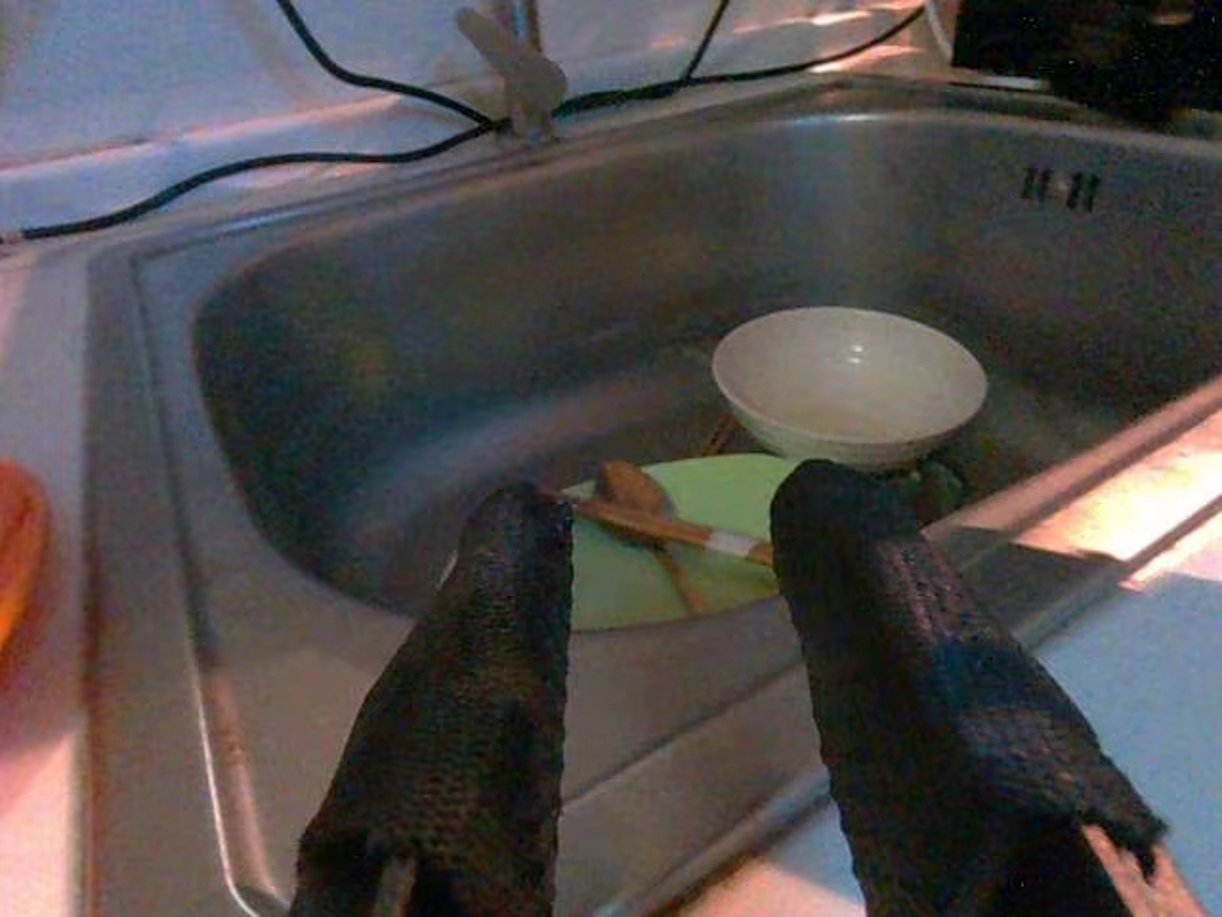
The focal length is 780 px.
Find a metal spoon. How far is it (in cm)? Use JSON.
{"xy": [621, 482], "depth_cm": 44.5}
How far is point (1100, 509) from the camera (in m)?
0.168
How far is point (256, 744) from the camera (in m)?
0.135
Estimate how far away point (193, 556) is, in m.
0.186
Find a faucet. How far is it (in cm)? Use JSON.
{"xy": [506, 39], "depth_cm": 42.2}
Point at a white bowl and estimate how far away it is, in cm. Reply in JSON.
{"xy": [863, 390], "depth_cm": 48.0}
